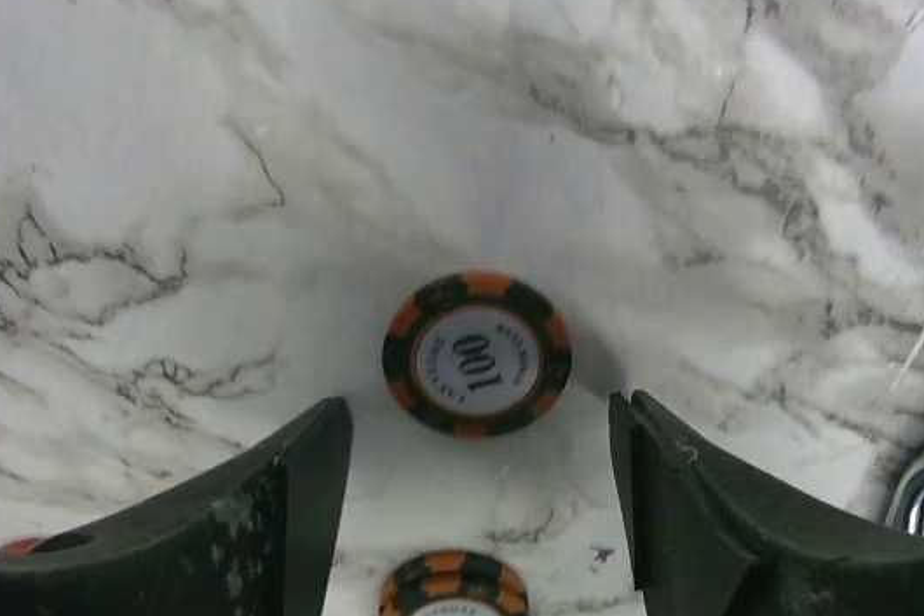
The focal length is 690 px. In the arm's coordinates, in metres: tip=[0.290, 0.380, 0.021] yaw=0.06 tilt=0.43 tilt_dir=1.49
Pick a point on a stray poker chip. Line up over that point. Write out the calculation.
Stray poker chip: pixel (476, 355)
Spot straight below the gripper: (487, 401)
Gap right in the image ≈ -0.002 m
Gap up in the image ≈ 0.011 m
Image right, in the arm's axes = (cos(yaw), sin(yaw)) = (cos(0.06), sin(0.06)) = (0.998, 0.060)
Image up, in the arm's axes = (-sin(yaw), cos(yaw)) = (-0.060, 0.998)
Move = gap right * image right + gap up * image up = -0.002 * (0.998, 0.060) + 0.011 * (-0.060, 0.998) = (-0.003, 0.011) m
New position = tip + move = (0.290, 0.380) + (-0.003, 0.011) = (0.287, 0.391) m
Distance to move = sqrt((-0.003)^2 + 0.011^2) = 0.011 m
Lined up before the move (within 0.02 m)? 0.011 < 0.02, so yes
